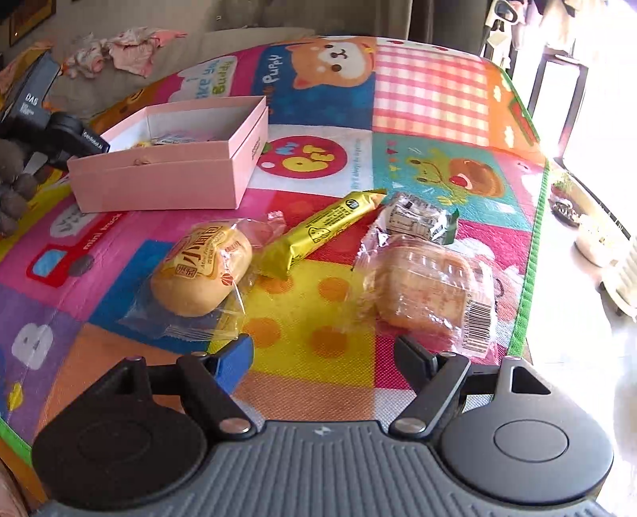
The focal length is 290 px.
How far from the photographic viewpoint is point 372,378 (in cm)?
15.6

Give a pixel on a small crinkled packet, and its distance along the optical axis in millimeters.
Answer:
[418, 219], 242 millimeters

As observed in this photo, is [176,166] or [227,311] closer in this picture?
[227,311]

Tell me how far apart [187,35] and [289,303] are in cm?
128.8

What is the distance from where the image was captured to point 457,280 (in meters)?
0.167

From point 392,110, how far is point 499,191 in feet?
0.666

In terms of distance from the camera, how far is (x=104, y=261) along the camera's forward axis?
0.203 m

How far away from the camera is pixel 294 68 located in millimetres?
404

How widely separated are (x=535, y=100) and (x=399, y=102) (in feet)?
9.973

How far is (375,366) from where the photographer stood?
0.162 m

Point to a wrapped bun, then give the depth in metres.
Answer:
(201, 273), 0.155 metres

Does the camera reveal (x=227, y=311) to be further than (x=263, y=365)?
Yes

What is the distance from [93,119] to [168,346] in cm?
63.8

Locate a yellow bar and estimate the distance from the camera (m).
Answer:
[319, 233], 0.215 m

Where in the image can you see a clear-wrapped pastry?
(428, 288)

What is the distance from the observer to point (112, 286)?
0.613 ft

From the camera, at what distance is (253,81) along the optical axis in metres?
0.411

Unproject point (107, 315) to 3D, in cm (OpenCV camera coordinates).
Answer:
(-15.1, 3.3, 16.8)

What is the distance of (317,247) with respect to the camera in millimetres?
216

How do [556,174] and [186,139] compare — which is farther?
[556,174]

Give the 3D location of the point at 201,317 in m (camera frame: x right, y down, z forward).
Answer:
(-0.077, 0.031, 0.176)
